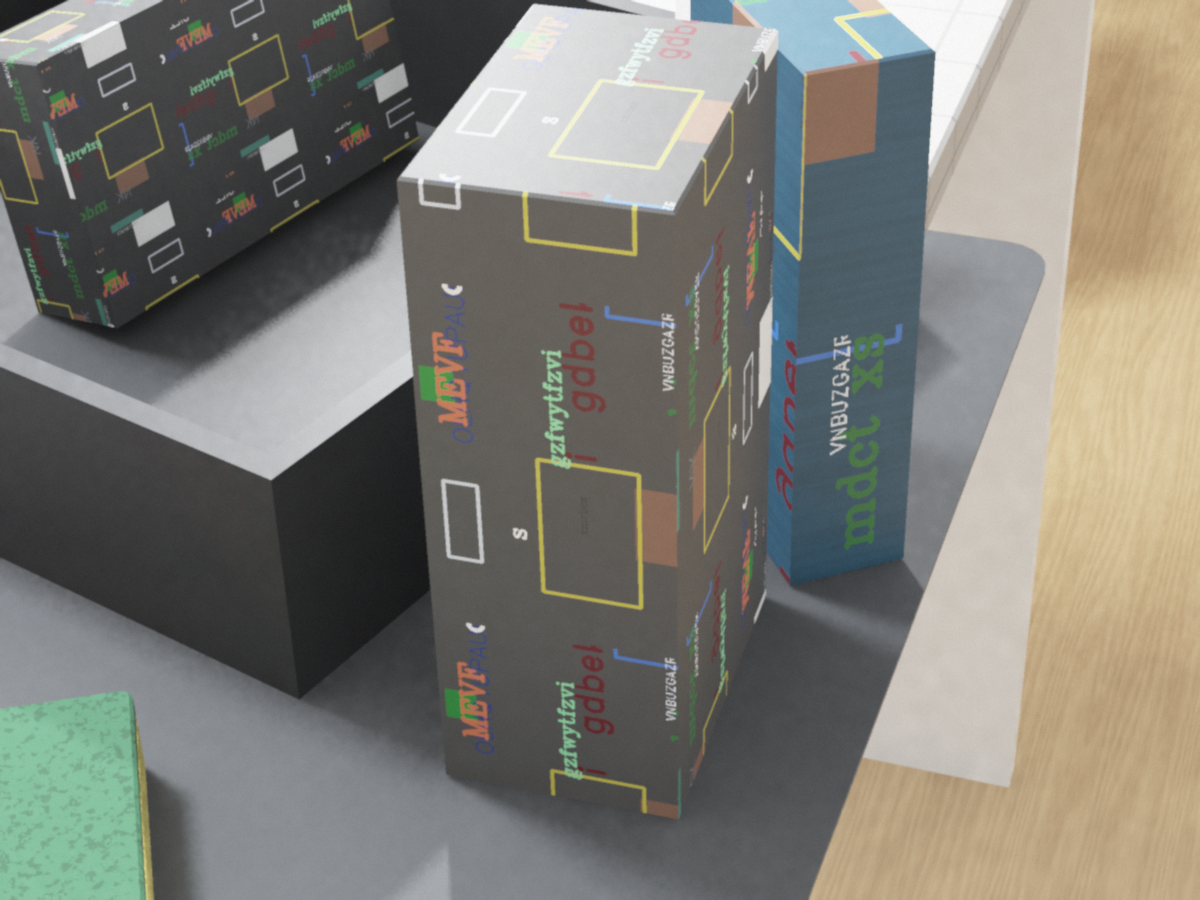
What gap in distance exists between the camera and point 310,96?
2.774 ft

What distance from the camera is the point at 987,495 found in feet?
4.707

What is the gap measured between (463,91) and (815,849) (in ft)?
1.346

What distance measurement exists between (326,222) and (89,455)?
0.236 m

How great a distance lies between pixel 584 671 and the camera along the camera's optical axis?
57.9 centimetres

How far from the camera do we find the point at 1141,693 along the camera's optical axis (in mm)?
1636

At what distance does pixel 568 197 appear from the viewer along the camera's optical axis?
0.503 metres

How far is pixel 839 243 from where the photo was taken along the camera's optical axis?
0.616 metres

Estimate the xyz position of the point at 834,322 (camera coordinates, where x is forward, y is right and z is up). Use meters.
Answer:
(0.630, 0.064, 0.035)

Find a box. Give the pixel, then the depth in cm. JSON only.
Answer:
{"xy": [595, 396], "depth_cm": 53.0}

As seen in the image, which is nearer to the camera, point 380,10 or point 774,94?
point 774,94

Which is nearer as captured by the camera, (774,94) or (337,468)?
(774,94)

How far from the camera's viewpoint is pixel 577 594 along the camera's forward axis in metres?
0.566

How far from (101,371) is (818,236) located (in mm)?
282

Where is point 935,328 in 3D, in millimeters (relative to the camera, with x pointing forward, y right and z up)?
(794, 115, 42)

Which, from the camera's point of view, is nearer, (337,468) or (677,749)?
(677,749)

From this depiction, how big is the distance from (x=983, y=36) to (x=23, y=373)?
0.500 meters

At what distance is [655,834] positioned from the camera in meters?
0.595
